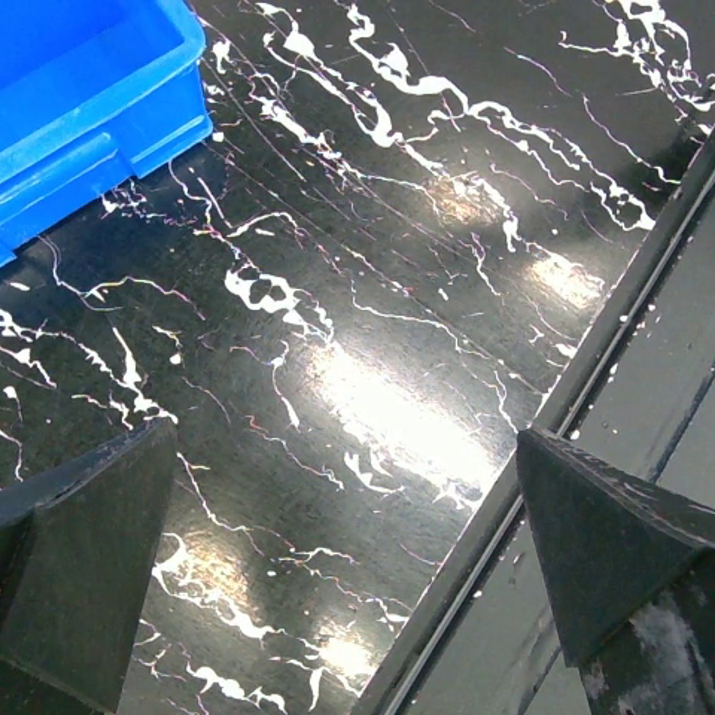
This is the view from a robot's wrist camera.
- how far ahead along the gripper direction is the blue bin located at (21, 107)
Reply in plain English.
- The gripper's remaining advance to be level with the blue bin located at (21, 107) is 243mm.
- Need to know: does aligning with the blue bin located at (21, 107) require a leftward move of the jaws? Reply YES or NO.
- YES
